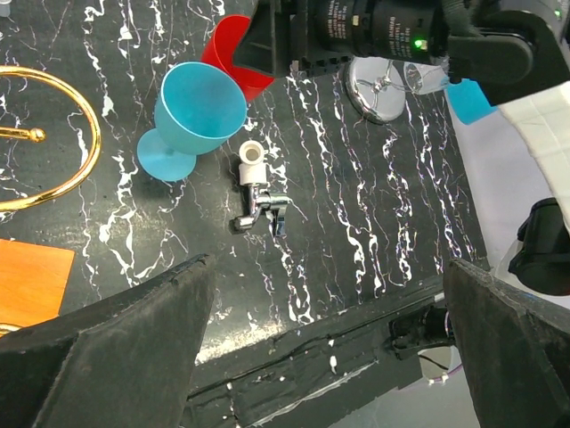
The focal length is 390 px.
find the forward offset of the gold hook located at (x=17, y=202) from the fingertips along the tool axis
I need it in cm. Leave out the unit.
18.5
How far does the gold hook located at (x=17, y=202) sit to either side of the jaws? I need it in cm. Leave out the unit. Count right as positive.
-33.0
